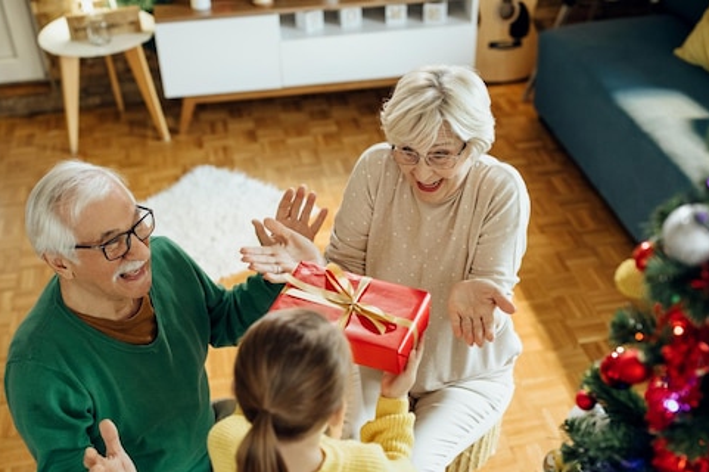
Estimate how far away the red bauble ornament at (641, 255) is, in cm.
107.3
